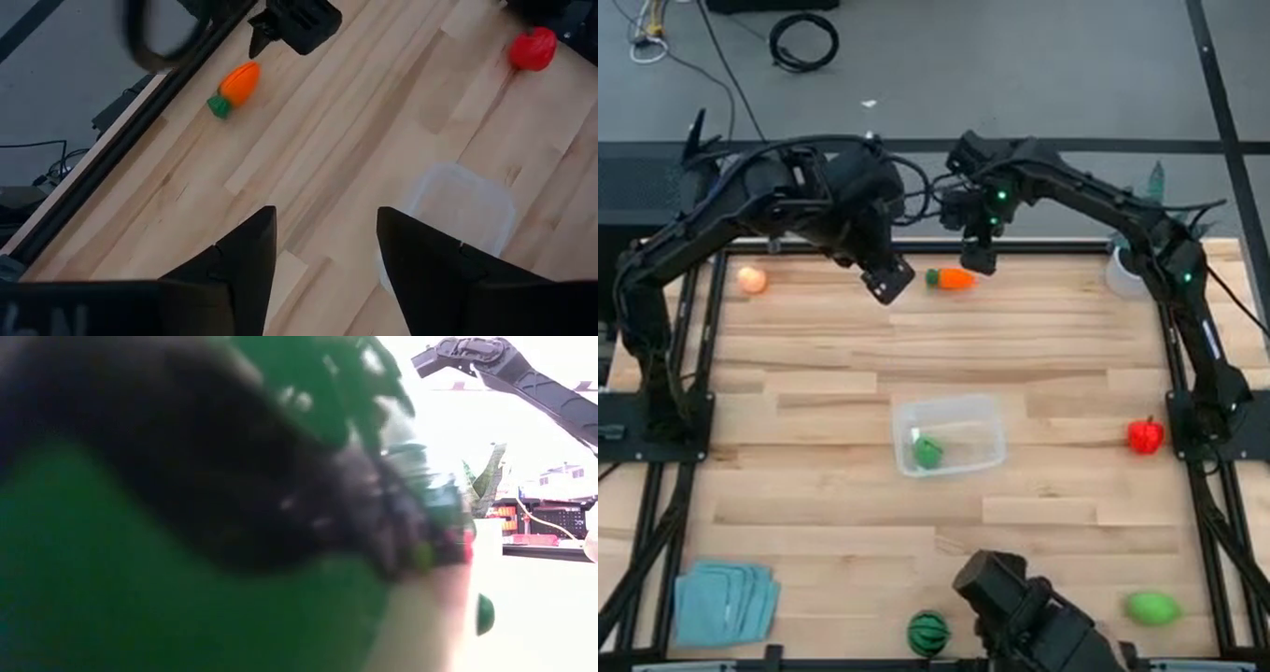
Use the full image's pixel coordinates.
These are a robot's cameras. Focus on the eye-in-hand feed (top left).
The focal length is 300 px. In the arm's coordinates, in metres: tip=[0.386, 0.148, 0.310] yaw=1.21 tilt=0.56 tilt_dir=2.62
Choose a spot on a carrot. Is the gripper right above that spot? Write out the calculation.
Carrot: at (239, 84)
Spot straight below the gripper: (286, 230)
Error right in the picture ≈ -0.066 m
Error up in the picture ≈ 0.189 m
Picture right, in the arm's axes = (cos(yaw), sin(yaw)) = (cos(1.21), sin(1.21)) = (0.353, 0.936)
Picture up, in the arm's axes = (-sin(yaw), cos(yaw)) = (-0.936, 0.353)
Move = error right × picture right + error up × picture up = -0.066 × (0.353, 0.936) + 0.189 × (-0.936, 0.353) = (-0.200, 0.005) m
Goal = tip + move = (0.386, 0.148) + (-0.200, 0.005) = (0.186, 0.153) m
Length of the move = √((-0.200)² + 0.005²) = 0.200 m
Lined up (within 0.02 m)? 0.200 ≥ 0.02, so no
